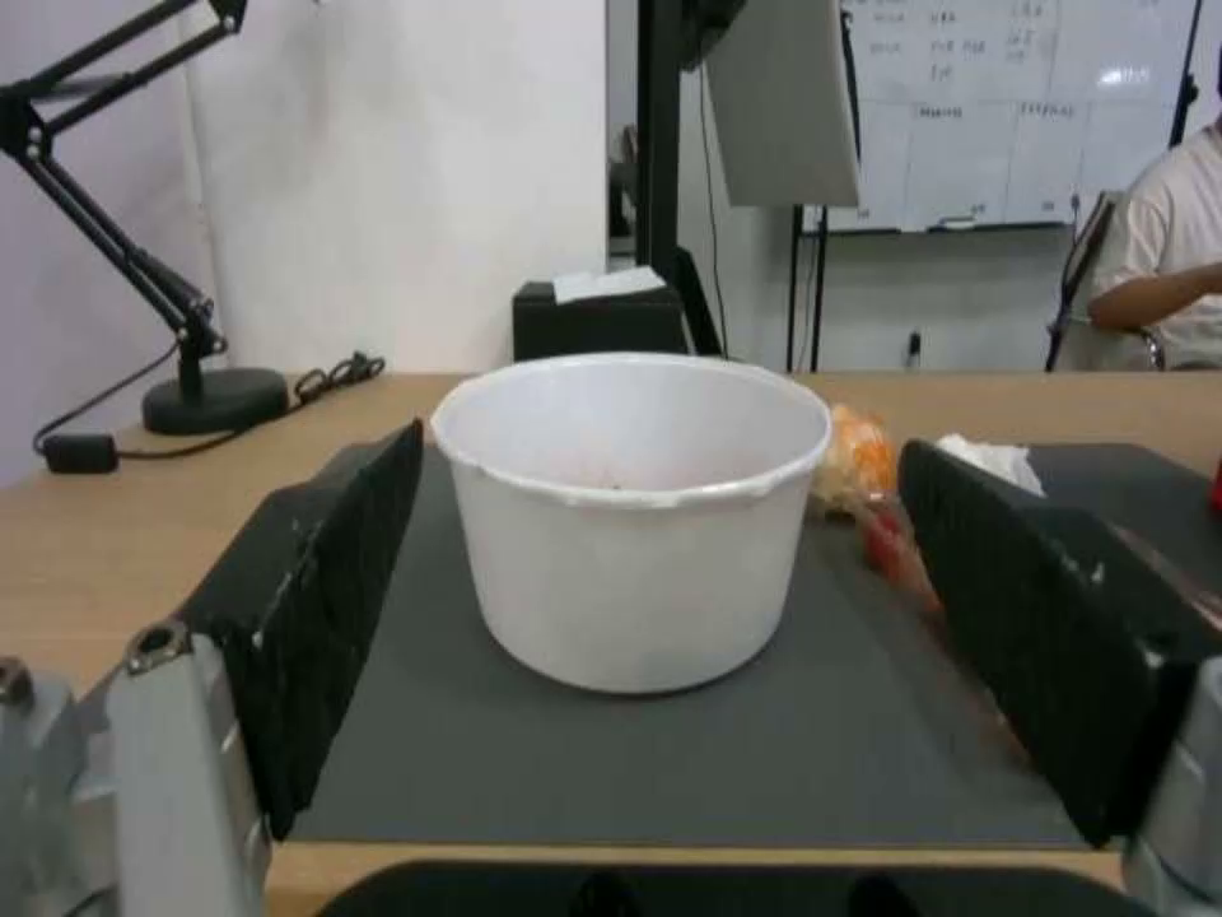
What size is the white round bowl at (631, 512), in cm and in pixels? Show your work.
Actual size ≈ 21.0 cm
Edge pixels: (631, 354), (631, 692)
Apparent size = 692 - 354 = 338 px
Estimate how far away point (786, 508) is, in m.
0.301
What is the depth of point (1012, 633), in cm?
8.9
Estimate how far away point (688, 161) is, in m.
2.782
